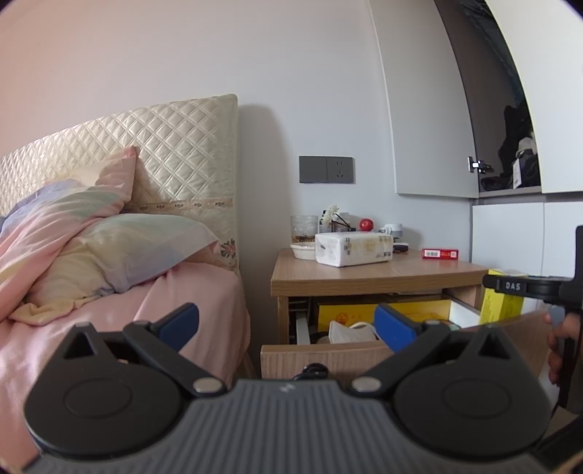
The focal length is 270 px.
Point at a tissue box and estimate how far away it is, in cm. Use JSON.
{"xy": [337, 249], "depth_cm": 48.4}
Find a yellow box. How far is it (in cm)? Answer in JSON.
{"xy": [499, 306], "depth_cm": 26.6}
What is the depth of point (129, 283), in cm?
38.1
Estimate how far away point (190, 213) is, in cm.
68.6
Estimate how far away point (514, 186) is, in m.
0.654
